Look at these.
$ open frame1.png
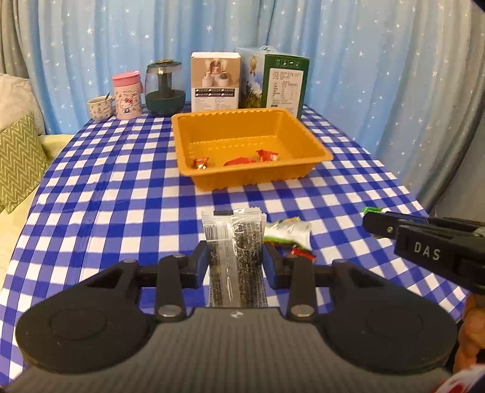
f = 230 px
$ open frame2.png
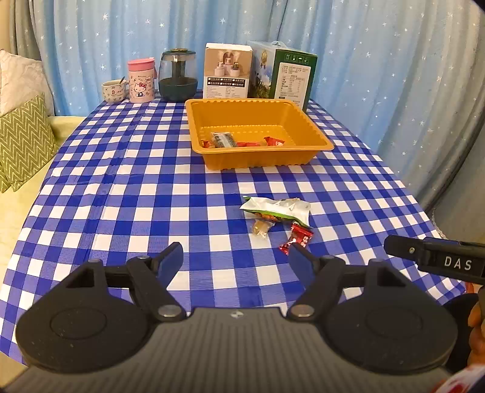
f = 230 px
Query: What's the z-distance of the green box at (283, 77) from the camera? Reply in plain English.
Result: The depth is 54 centimetres.
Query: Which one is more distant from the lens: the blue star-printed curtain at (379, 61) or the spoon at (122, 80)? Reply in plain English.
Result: The blue star-printed curtain is further away.
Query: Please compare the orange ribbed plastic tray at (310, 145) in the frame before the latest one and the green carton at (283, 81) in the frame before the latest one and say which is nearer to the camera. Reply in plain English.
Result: It looks like the orange ribbed plastic tray is nearer.
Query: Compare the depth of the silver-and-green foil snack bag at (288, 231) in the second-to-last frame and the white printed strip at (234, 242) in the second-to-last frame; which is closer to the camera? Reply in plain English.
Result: The white printed strip is nearer.
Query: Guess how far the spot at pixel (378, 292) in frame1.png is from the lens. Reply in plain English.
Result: Estimated at 6 centimetres.
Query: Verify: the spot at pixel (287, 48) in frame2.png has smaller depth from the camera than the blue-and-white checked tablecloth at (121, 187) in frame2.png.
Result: no
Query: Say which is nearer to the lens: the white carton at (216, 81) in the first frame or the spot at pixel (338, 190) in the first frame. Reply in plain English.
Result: the spot at pixel (338, 190) in the first frame
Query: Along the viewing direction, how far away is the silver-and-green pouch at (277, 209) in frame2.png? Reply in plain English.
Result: About 33 centimetres.
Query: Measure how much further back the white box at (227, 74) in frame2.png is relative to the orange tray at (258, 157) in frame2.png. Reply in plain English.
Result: 18 centimetres behind.
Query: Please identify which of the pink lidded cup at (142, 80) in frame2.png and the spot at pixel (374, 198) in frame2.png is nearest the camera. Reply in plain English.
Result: Closer: the spot at pixel (374, 198) in frame2.png
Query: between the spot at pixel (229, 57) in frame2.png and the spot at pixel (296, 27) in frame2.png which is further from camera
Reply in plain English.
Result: My answer is the spot at pixel (296, 27) in frame2.png.
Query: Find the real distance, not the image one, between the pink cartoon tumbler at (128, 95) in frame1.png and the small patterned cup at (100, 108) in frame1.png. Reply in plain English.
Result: They're about 10 centimetres apart.
